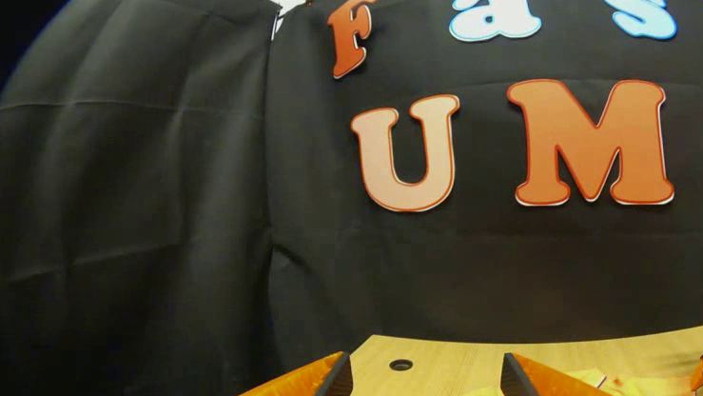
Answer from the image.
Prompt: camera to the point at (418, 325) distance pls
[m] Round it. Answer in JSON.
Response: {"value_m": 0.77}

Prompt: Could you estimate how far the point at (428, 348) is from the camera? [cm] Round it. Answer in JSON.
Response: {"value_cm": 69}

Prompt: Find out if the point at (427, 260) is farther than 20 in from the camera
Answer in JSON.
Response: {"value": true}

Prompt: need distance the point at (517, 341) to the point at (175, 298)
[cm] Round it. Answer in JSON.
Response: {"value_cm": 91}

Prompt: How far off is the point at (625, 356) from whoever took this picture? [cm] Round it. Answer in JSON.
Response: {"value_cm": 38}

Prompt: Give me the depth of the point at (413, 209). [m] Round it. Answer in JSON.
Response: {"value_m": 0.76}

